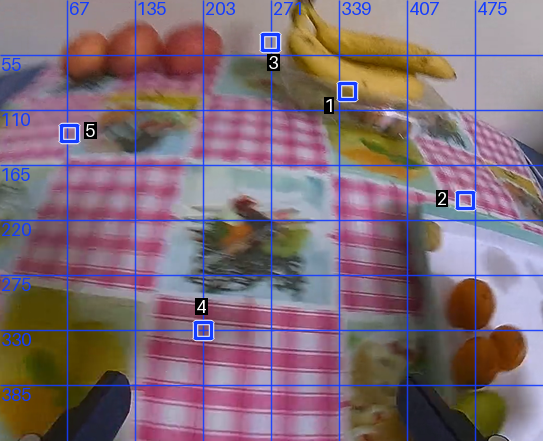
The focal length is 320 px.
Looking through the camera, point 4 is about 7.4in away.
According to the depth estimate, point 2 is 11.7in from the camera.
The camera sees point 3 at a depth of 16.8in.
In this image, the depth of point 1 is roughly 12.0in.
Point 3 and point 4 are 16.4in apart.
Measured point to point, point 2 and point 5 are 16.5in apart.
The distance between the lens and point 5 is 11.1in.
